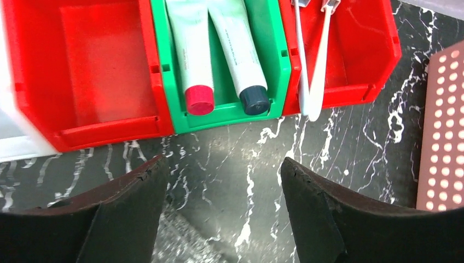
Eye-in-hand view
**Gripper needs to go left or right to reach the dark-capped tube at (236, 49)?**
right

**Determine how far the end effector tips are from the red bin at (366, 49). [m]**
0.235

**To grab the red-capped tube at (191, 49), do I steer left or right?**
left

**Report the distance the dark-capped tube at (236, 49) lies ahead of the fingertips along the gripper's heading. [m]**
0.142

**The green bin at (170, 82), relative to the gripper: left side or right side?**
left

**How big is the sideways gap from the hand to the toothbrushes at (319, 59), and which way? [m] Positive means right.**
0.106

